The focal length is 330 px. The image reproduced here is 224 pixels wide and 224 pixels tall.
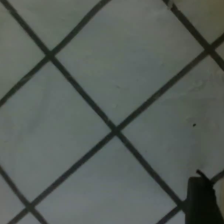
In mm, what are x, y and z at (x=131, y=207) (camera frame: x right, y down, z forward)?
(8, 40, 139)

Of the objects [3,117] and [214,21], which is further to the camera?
[3,117]

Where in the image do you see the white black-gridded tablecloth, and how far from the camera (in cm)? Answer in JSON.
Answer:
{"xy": [76, 122], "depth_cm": 14.1}

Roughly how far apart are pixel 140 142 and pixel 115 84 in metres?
0.03

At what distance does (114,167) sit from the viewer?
0.14 meters

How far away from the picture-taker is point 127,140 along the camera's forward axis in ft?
0.45

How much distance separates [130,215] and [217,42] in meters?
0.08

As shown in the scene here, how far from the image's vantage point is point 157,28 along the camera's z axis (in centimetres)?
13.0

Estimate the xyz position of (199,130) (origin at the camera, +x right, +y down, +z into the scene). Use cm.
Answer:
(3.4, 0.7, 13.0)

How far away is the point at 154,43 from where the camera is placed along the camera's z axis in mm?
131

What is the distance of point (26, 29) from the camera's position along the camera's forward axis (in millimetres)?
142

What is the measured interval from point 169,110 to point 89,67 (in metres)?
0.04

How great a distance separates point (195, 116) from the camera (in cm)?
13.0

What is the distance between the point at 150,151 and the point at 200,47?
1.79 inches

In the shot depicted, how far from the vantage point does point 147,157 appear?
135 mm

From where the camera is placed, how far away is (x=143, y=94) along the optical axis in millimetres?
134
